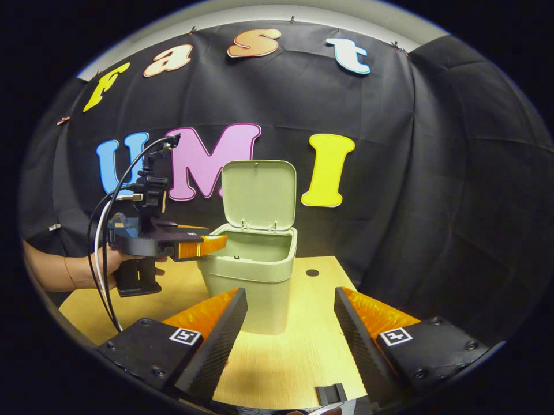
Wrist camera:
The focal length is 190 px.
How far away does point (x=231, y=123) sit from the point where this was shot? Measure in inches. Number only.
21.6
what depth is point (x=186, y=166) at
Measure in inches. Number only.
23.3
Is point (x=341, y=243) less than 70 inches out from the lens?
yes
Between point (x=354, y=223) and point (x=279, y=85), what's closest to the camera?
point (x=279, y=85)
